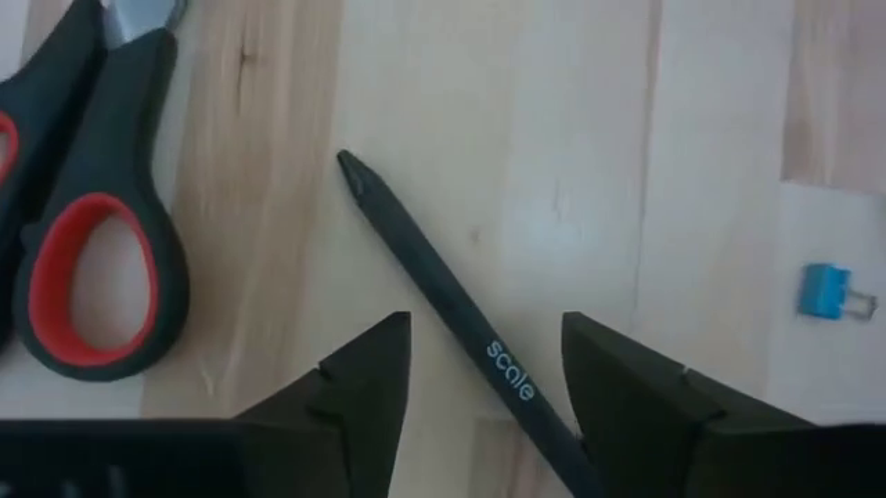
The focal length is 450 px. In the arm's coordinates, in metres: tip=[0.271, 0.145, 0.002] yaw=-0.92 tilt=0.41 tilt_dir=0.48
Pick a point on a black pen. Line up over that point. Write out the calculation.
Black pen: pixel (385, 213)
Where the gripper would land: (481, 322)
Error right in the image ≈ -0.025 m
Error up in the image ≈ 0.029 m
Image right, in the arm's axes = (cos(yaw), sin(yaw)) = (cos(-0.92), sin(-0.92)) = (0.606, -0.796)
Image up, in the arm's axes = (-sin(yaw), cos(yaw)) = (0.796, 0.606)
Move = error right * image right + error up * image up = -0.025 * (0.606, -0.796) + 0.029 * (0.796, 0.606) = (0.008, 0.037) m
New position = tip + move = (0.271, 0.145) + (0.008, 0.037) = (0.279, 0.182) m
Distance to move = sqrt(0.008^2 + 0.037^2) = 0.038 m
Already lined up (within 0.02 m)? 0.038 >= 0.02, so no
